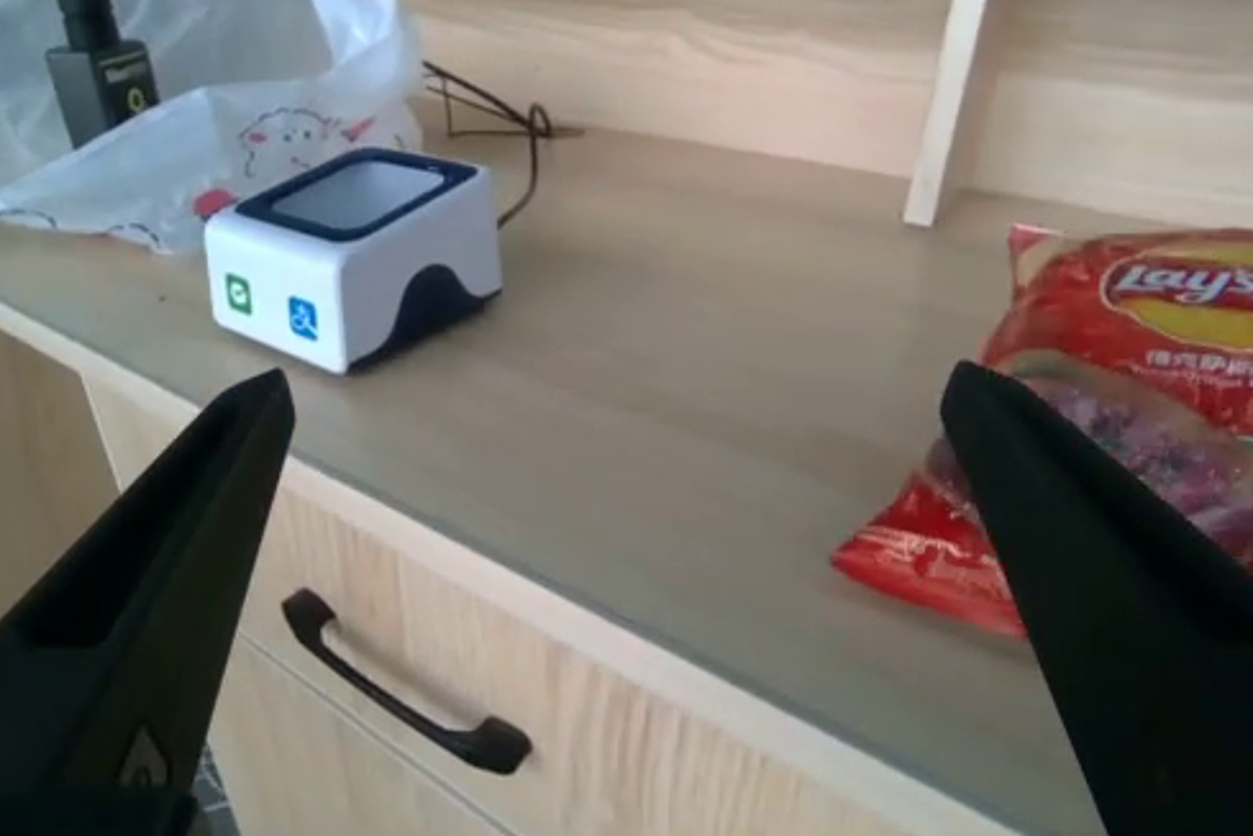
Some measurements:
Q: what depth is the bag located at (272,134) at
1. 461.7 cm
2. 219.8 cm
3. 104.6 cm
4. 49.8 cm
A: 4. 49.8 cm
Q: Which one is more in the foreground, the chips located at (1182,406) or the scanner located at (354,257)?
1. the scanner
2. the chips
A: 2. the chips
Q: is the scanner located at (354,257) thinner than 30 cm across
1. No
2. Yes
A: 2. Yes
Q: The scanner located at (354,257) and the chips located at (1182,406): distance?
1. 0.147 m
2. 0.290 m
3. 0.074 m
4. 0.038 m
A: 2. 0.290 m
